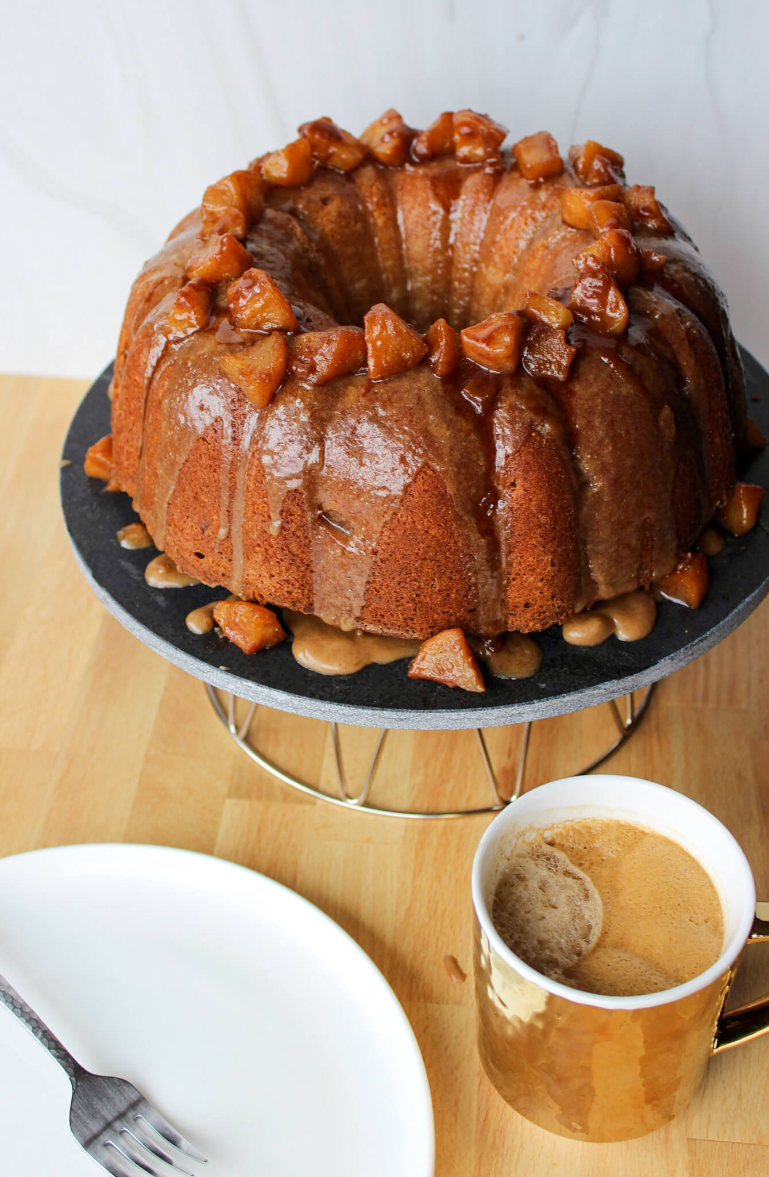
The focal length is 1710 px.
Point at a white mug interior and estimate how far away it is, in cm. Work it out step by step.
Position in the image: (637, 812)
Endpoints: (485, 834), (755, 895)
Size in the image = √((755 − 485)² + (895 − 834)²) = 277 px
True size ≈ 8.9 cm
Depth = focal length × true size ÷ size in the image = 1710 × 8.9 ÷ 277 = 54.9 cm
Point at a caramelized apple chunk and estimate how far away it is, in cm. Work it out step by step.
Position in the image: (599, 299)
Endpoints: (583, 258), (613, 334)
Size in the image = √((613 − 583)² + (334 − 258)²) = 82 px
True size ≈ 2.9 cm
Depth = focal length × true size ÷ size in the image = 1710 × 2.9 ÷ 82 = 60.5 cm
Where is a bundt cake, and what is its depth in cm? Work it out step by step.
Position in the image: (426, 379)
Endpoints: (115, 379), (741, 384)
Size in the image = √((741 − 115)² + (384 − 379)²) = 626 px
True size ≈ 22.9 cm
Depth = focal length × true size ÷ size in the image = 1710 × 22.9 ÷ 626 = 62.6 cm
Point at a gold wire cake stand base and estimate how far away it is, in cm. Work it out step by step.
Position in the image: (361, 799)
Endpoints: (241, 750), (636, 729)
Size in the image = √((636 − 241)² + (750 − 729)²) = 396 px
True size ≈ 16.5 cm
Depth = focal length × true size ÷ size in the image = 1710 × 16.5 ÷ 396 = 71.2 cm
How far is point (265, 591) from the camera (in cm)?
63.4
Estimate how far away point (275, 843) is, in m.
0.669
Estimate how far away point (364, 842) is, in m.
0.671
